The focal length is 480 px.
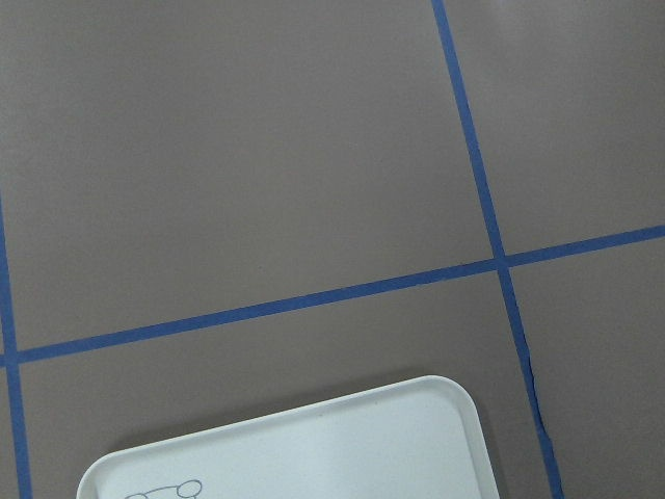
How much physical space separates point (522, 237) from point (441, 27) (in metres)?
0.20

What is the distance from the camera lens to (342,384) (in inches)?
15.12

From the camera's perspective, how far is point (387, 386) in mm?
375

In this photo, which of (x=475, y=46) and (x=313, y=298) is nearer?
(x=313, y=298)

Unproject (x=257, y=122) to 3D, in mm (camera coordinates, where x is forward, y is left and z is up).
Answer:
(413, 65, 111)

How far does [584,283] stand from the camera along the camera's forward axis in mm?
399

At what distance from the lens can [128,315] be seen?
1.273 ft

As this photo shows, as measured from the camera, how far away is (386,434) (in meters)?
0.38

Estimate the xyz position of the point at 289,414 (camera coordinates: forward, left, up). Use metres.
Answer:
(0.378, 0.034, -0.126)

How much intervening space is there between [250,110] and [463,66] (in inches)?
7.49

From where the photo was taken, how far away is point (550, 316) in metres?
0.40

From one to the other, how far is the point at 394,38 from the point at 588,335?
30.1cm

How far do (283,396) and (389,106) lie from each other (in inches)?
10.15

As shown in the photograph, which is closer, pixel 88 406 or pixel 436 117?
pixel 88 406

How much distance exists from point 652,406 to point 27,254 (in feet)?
1.71

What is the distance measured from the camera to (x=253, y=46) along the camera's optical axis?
42.3 cm

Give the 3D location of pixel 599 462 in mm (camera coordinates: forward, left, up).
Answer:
(379, -210, -165)

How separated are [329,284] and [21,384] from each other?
255 millimetres

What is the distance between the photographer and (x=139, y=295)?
0.39 meters

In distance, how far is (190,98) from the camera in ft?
1.36

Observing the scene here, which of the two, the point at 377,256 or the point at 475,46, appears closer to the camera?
the point at 377,256
